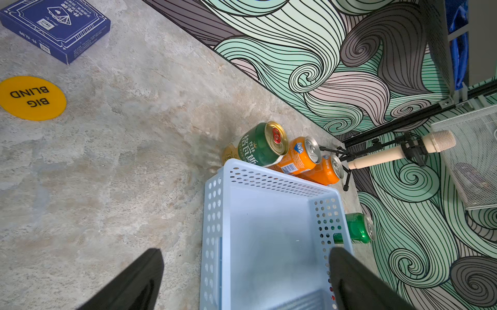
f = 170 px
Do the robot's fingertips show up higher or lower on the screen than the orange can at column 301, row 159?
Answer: lower
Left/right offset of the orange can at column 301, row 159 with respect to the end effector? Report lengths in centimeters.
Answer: right 10.4 cm
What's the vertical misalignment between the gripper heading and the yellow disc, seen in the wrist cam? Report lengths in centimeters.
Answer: up 5.3 cm
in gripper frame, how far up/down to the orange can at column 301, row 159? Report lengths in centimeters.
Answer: down 6.0 cm
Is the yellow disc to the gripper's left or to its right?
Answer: left
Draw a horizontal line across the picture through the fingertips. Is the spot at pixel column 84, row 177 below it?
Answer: no
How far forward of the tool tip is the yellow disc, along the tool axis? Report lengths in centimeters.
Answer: roughly 13.5 cm
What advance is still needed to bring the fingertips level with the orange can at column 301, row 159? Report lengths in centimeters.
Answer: roughly 22.4 cm
